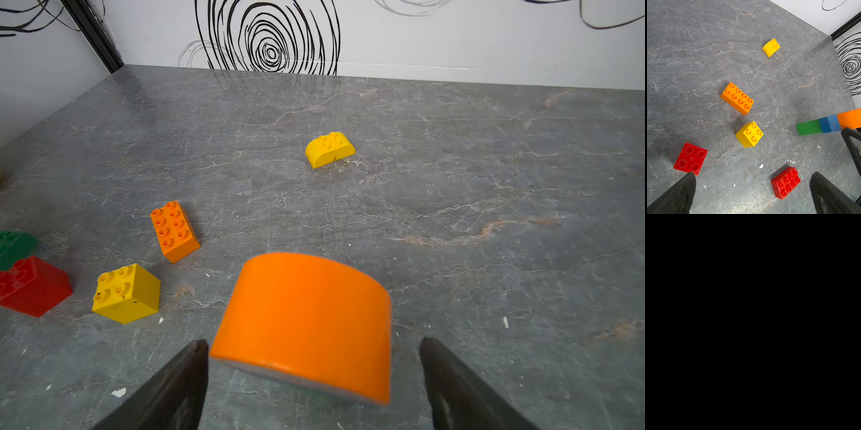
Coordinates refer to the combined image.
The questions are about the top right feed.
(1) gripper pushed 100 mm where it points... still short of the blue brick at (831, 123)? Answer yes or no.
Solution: yes
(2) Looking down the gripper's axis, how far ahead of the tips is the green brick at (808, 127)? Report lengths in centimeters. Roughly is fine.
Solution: 19 cm from the fingertips.
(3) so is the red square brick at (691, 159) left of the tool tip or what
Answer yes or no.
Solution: yes
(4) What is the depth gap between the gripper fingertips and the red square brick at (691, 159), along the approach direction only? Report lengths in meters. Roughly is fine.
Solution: 0.05 m along the approach axis.
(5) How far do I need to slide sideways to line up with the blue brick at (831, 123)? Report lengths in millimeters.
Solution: Close to 159 mm right.
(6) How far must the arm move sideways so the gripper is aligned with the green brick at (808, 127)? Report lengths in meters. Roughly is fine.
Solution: It's 0.14 m right.
